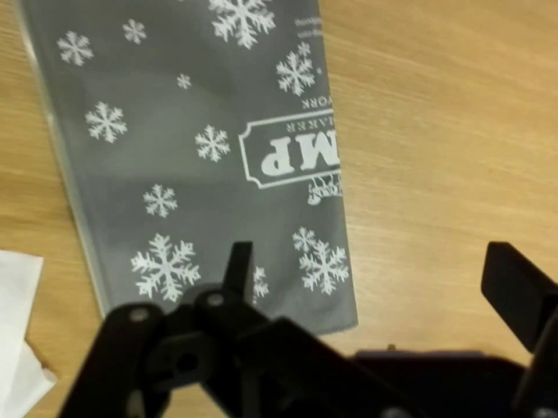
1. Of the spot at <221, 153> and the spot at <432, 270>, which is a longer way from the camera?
spot at <432, 270>
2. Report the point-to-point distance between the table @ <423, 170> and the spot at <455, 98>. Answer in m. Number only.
0.061
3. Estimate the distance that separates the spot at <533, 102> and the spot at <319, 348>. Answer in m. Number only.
0.356
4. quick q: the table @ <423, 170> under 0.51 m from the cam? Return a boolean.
True
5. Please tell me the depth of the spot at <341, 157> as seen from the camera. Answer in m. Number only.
0.312
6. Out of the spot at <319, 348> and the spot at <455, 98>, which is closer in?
spot at <319, 348>
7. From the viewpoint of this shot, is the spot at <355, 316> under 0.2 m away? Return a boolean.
False
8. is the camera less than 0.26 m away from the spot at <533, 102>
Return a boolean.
False
